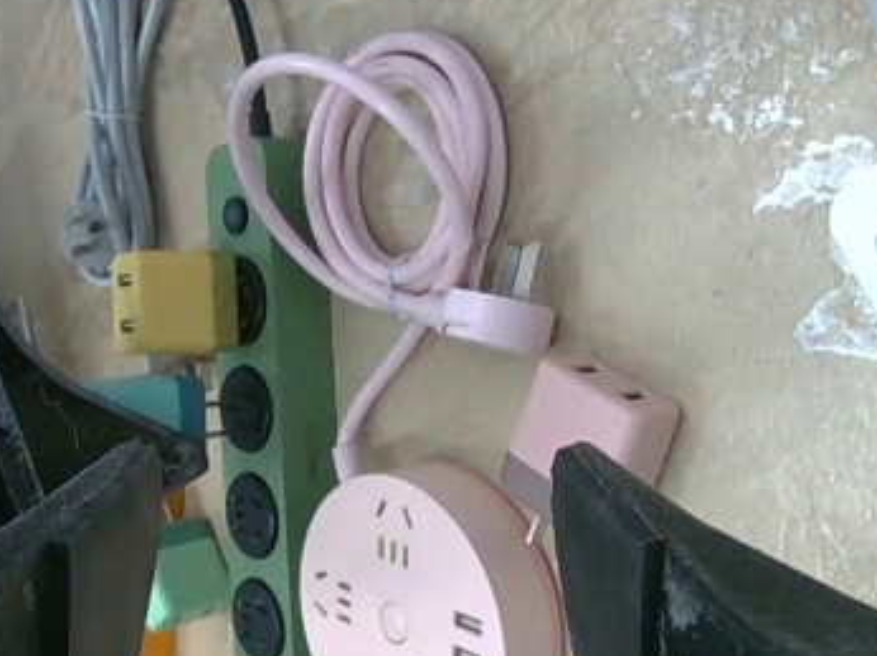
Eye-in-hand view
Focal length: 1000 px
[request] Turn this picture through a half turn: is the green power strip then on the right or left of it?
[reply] right
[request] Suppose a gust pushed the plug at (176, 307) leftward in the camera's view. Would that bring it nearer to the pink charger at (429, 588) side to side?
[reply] no
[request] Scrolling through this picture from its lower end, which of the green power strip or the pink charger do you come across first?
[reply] the pink charger
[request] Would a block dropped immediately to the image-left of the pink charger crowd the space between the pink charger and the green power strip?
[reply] yes
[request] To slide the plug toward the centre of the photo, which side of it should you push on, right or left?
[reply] left
